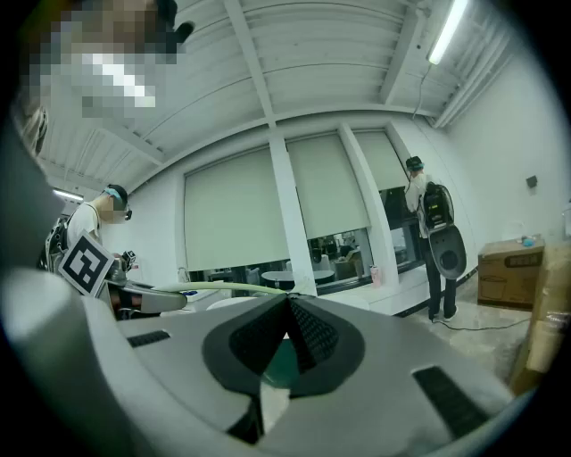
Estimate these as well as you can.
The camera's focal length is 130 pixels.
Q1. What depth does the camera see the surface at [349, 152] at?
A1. About 5 feet

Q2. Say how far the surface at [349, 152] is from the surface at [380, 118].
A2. About 3 feet

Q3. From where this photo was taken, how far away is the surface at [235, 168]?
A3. About 6 feet

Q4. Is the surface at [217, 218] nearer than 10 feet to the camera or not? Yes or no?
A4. Yes

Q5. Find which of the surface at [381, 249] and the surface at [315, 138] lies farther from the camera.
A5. The surface at [315, 138]

